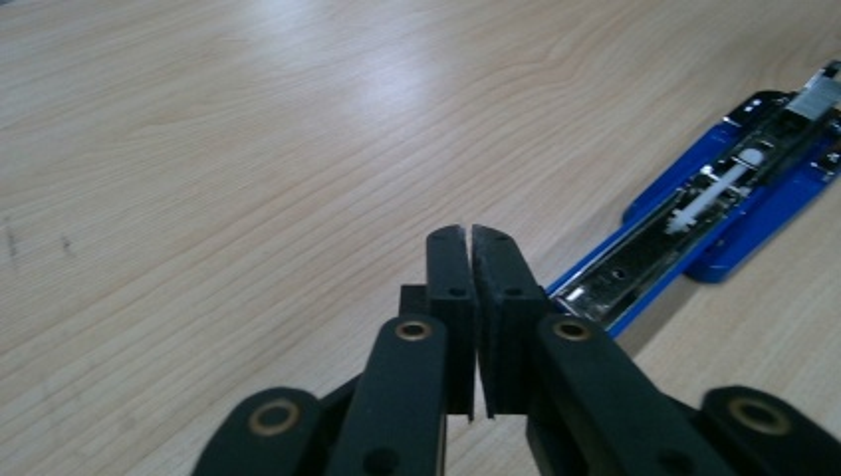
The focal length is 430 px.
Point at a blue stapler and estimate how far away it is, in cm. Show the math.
Location: (758, 167)
Opposite edges: (677, 161), (757, 249)
Apparent span = √((757 − 677)² + (249 − 161)²) = 119 px
Actual span ≈ 5.4 cm
Distance from the camera = focal length × actual span ÷ apparent span = 430 × 5.4 ÷ 119 = 19.5 cm
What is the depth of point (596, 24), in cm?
31.0
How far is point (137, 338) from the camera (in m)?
0.173
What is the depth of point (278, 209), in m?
0.213
